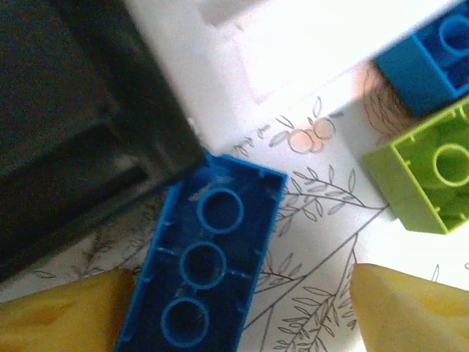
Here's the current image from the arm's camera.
how much up/down does the arm need to go, in the gripper frame, to face the white bin @ <292, 44> straight on

7.1 centimetres up

What's the approach-axis offset to the blue lego @ <209, 264> from the fingertips?

~0.5 centimetres

the green lego @ <432, 172> less than 3.7 centimetres from the end effector fingertips
Reply YES or NO.

NO

Lateral offset, tool tip to the white bin @ <292, 44>?

1.2 centimetres to the right

Looking down the gripper's axis, how far ahead of the tips is the white bin @ <292, 44>?

~0.7 centimetres

